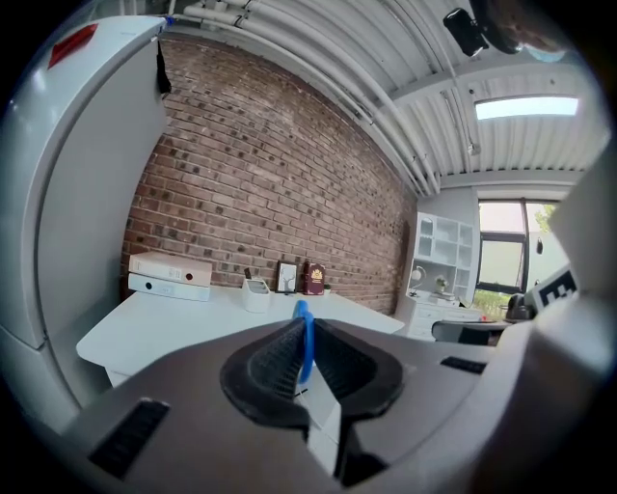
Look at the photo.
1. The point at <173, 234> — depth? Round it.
58 centimetres
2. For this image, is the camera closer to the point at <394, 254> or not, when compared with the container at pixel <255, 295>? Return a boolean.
false
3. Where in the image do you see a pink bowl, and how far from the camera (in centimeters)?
I don't see any pink bowl in this image.
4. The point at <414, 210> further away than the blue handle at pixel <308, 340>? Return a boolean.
true
